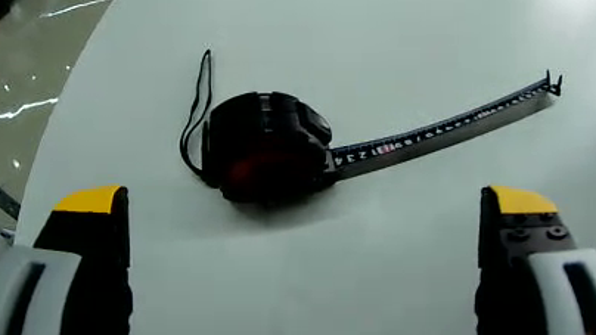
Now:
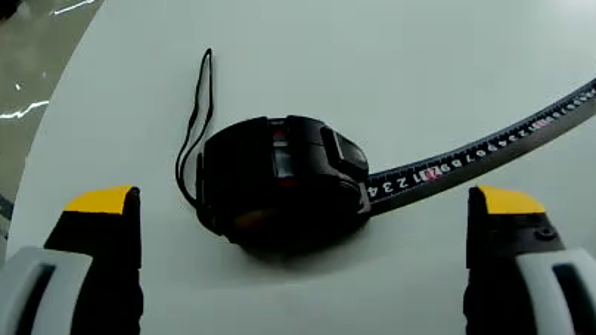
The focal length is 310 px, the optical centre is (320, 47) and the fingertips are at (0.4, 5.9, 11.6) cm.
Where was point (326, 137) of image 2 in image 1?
[299, 108]
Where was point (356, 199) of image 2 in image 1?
[322, 159]
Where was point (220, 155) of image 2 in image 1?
[222, 121]
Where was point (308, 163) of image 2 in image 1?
[285, 123]
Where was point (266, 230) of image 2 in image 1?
[254, 181]
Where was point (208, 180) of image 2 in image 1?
[215, 137]
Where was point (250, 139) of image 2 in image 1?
[244, 108]
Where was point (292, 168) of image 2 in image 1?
[274, 127]
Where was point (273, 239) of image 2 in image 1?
[258, 192]
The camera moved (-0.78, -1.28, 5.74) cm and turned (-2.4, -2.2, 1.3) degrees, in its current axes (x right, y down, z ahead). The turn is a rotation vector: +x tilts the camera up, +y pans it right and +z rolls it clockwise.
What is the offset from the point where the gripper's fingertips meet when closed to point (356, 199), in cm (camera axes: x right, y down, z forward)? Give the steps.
Match in image 1: (322, 159)
Lens distortion: too large to triangulate
Depth by eye ≈ 14.7 cm
Right of the camera ≈ 1.9 cm
Down from the camera ≈ 7.9 cm
From the fingertips = (right, down, depth) − fingertips = (1.9, 7.9, 14.7) − (0.4, 5.9, 11.6) = (1.5, 2.0, 3.1) cm
Is that point where the fingertips would close? no
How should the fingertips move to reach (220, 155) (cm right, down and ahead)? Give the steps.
Match in image 1: (222, 121)
Lens distortion: too large to triangulate
Depth by eye ≈ 13.8 cm
Right of the camera ≈ -4.8 cm
Down from the camera ≈ 5.2 cm
From the fingertips = (right, down, depth) − fingertips = (-4.8, 5.2, 13.8) − (0.4, 5.9, 11.6) = (-5.2, -0.7, 2.2) cm
Is that point where the fingertips would close? no
